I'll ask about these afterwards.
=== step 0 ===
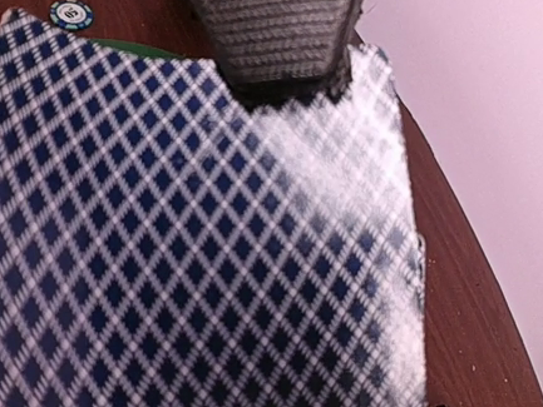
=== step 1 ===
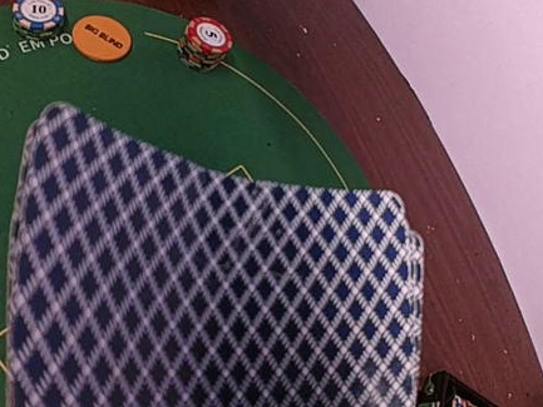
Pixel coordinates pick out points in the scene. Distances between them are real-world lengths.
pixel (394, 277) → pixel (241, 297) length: 3 cm
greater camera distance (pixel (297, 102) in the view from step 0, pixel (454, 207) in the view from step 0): pixel (454, 207) in the view from step 0
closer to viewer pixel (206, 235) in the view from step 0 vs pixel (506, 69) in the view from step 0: pixel (206, 235) in the view from step 0
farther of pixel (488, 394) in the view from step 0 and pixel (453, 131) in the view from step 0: pixel (453, 131) in the view from step 0
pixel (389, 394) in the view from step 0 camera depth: 6 cm
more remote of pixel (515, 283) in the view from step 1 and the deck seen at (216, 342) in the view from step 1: pixel (515, 283) in the view from step 1
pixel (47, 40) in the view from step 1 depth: 27 cm
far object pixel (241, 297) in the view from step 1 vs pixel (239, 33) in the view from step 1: pixel (239, 33) in the view from step 1
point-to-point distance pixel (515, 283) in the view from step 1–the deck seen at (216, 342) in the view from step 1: 62 cm
